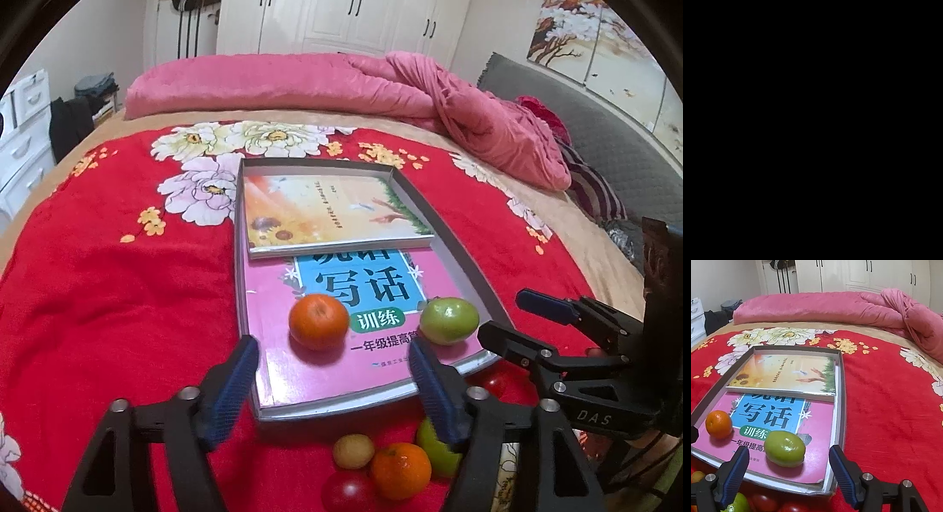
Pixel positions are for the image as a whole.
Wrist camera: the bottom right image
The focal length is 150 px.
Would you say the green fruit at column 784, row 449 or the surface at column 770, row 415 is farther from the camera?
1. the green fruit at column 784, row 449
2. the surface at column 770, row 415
2
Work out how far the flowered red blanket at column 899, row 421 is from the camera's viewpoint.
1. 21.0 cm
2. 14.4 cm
1
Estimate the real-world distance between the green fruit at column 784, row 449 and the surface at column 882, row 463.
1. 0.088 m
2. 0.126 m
2
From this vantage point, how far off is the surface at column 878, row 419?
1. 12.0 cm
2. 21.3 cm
2
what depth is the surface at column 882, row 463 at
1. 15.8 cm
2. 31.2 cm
1
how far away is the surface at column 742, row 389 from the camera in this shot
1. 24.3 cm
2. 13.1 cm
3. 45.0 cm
1
